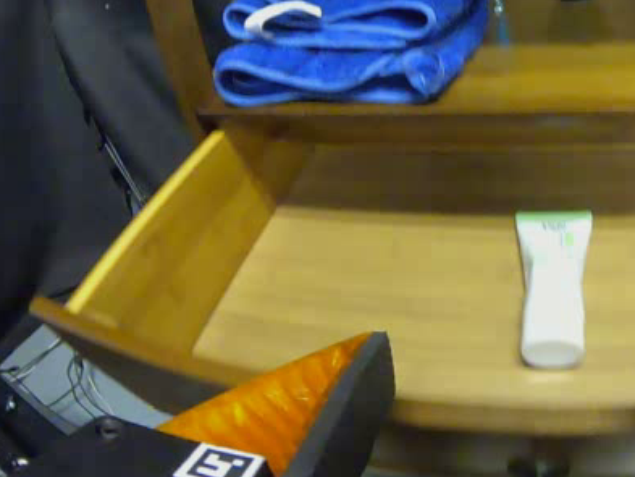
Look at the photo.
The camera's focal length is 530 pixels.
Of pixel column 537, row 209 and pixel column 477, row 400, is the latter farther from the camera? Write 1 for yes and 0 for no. 0
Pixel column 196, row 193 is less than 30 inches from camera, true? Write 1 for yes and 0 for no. 1
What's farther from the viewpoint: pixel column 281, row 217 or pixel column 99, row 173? pixel column 99, row 173
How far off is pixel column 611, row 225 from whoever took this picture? 13.3 inches
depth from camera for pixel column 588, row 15 15.1 inches
